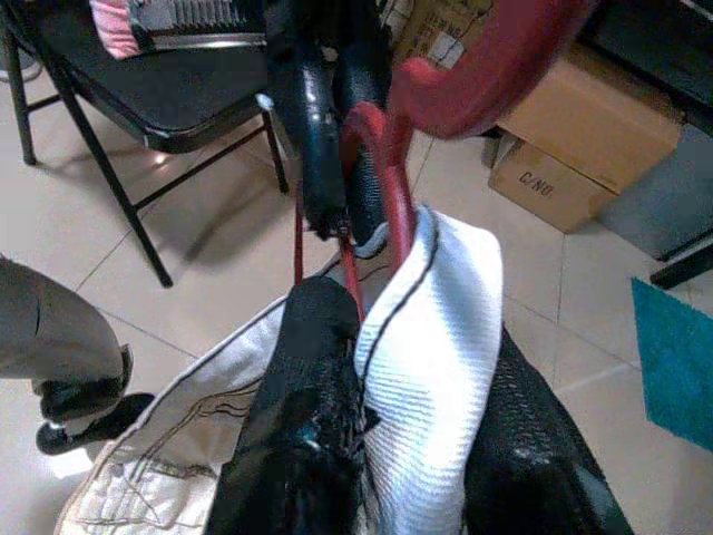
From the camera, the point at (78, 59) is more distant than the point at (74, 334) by 30.6 centimetres.
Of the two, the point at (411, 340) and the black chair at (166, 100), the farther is the black chair at (166, 100).
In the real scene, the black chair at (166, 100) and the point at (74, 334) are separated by 47.6 centimetres, point to point.
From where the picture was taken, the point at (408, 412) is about 6.0 centimetres away.
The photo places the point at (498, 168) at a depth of 138.2 centimetres.
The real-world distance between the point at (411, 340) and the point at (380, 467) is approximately 1.8 centimetres.
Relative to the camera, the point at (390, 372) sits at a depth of 6.2 centimetres.
